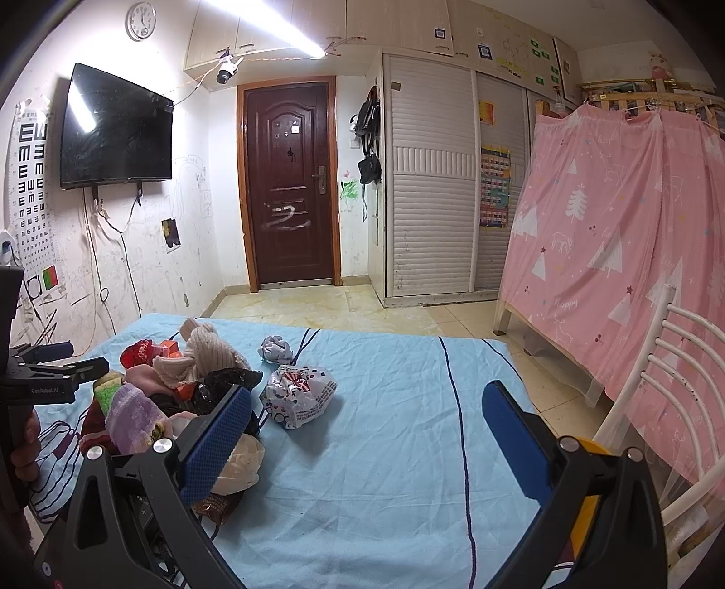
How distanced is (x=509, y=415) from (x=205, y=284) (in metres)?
2.436

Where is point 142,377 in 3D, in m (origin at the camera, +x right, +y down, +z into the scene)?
(-0.181, 0.056, 0.168)

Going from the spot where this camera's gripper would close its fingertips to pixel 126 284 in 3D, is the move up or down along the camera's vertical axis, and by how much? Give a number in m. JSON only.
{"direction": "up", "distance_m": 0.158}

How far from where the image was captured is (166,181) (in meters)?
1.322

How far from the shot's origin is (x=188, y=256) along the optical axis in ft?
5.740

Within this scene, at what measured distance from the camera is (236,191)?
216.7 centimetres

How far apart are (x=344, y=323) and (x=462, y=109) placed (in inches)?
73.72

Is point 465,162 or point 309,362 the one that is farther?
point 465,162

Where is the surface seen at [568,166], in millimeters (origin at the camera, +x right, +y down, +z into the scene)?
(1094, -761, 1046)

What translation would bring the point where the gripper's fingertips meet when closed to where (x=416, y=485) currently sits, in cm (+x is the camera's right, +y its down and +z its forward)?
(3.4, 8.2, 2.9)

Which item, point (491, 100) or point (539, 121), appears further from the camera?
point (491, 100)

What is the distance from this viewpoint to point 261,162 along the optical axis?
2135 millimetres

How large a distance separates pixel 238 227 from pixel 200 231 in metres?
0.415

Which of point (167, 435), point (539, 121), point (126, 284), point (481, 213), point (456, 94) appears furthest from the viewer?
point (481, 213)

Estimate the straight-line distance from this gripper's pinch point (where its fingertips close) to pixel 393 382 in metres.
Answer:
0.139

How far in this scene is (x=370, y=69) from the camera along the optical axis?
1.642 meters

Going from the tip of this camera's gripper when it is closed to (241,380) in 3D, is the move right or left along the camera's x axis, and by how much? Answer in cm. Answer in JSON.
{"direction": "left", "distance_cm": 9.1}

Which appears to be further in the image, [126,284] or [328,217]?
[328,217]

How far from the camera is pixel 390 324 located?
6.373 ft

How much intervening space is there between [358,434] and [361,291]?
232.0 centimetres

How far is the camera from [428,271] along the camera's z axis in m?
2.128

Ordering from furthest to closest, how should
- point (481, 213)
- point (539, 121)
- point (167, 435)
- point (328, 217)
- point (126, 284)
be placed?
point (328, 217)
point (481, 213)
point (539, 121)
point (126, 284)
point (167, 435)

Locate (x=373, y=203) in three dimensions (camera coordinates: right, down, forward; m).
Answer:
(0.070, -0.842, 2.122)

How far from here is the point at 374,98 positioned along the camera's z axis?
1578 mm

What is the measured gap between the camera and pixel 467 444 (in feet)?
0.615

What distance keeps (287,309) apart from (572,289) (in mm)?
1987

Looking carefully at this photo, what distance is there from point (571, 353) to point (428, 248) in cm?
129.3
